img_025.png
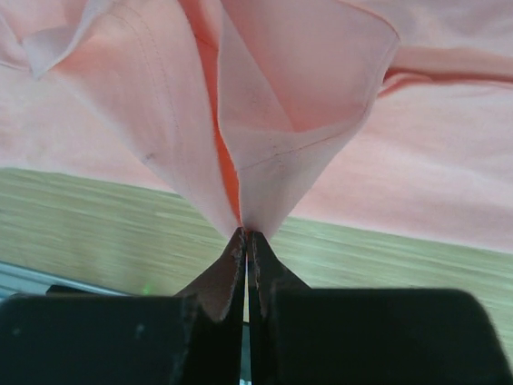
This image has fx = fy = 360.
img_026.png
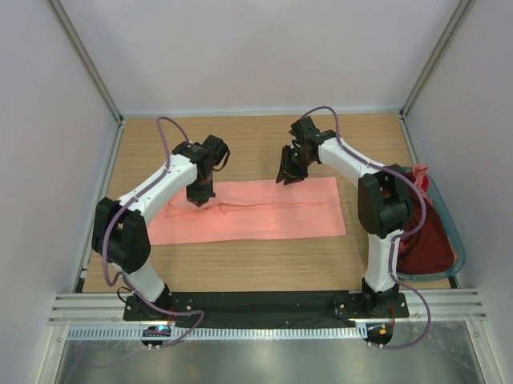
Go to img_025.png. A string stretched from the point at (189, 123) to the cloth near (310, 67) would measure 7.1 cm.
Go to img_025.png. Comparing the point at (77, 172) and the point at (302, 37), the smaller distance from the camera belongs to the point at (302, 37).
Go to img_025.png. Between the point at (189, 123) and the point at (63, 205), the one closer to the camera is the point at (189, 123).
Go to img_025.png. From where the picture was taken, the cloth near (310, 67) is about 18.9 cm away.
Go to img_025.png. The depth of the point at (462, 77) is 17.8 cm.
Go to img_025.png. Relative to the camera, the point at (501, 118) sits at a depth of 18.4 cm.
